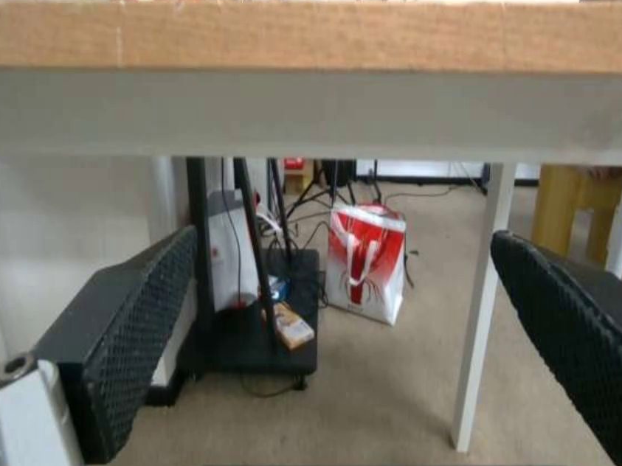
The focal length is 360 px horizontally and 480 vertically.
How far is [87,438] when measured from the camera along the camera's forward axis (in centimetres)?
6.7

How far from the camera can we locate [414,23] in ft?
0.42

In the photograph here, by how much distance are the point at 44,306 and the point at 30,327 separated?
0.240 ft

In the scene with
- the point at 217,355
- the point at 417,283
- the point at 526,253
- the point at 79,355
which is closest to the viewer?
the point at 79,355

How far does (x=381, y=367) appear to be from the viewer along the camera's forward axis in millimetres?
1169

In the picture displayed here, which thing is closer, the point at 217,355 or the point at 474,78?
the point at 474,78

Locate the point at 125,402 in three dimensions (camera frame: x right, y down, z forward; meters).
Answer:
(-0.038, 0.026, 0.075)

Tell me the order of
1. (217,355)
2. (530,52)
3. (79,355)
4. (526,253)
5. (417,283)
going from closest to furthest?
(79,355), (526,253), (530,52), (217,355), (417,283)

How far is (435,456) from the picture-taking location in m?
0.90

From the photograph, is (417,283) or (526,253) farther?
(417,283)

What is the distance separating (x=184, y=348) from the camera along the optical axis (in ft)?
3.60

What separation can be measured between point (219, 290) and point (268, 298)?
7.10 inches

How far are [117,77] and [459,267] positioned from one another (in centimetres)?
179.3

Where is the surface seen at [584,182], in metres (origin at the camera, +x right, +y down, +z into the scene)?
(1.195, -0.166, 1.549)

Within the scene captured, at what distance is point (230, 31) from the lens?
133 millimetres

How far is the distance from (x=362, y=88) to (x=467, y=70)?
4.4cm

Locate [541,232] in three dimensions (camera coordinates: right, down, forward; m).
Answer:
(1.123, -0.001, 1.730)

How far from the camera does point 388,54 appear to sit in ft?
0.43

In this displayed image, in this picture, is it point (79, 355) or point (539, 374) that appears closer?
point (79, 355)

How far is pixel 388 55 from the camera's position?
0.433 ft

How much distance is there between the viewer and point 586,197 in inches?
61.78

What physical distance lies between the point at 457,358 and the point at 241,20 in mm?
1248

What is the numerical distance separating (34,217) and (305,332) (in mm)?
762
